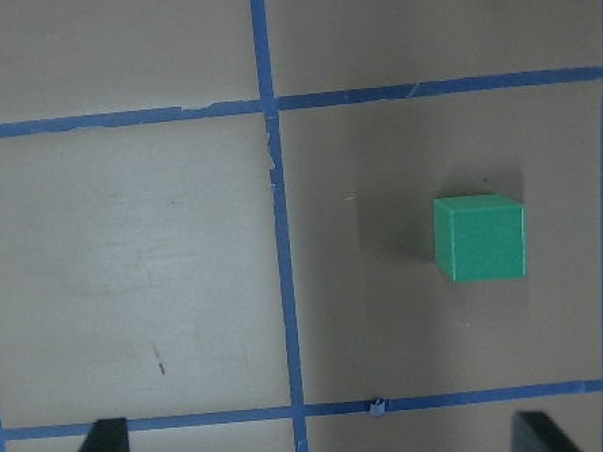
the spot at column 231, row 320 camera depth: 19 inches
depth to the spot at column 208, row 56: 17 inches
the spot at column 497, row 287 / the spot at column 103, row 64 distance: 13 inches
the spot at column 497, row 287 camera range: 19 inches
